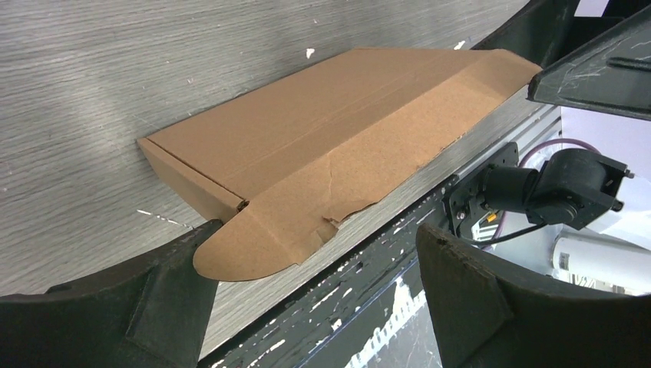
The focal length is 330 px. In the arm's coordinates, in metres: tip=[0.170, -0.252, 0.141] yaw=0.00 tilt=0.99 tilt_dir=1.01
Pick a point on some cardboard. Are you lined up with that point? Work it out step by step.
Cardboard: pixel (281, 161)
Spot straight below the gripper: (215, 199)
Gap right in the picture ≈ -0.019 m (measured in the arm's xy plane; from this camera angle, the point appears right of the landing spot)
Gap up in the picture ≈ 0.029 m
Picture right, in the arm's axes = (cos(yaw), sin(yaw)) = (cos(0.00), sin(0.00)) = (1.000, 0.000)
Picture up, in the arm's axes = (-sin(yaw), cos(yaw)) = (0.000, 1.000)
Move = gap right · picture right + gap up · picture up = -0.019 · (1.000, 0.000) + 0.029 · (0.000, 1.000) = (-0.019, 0.029) m
New position = tip + move = (0.170, -0.252) + (-0.019, 0.029) = (0.151, -0.223) m
Length of the move = √((-0.019)² + 0.029²) = 0.035 m
Lined up (within 0.02 m)? 0.035 ≥ 0.02, so no
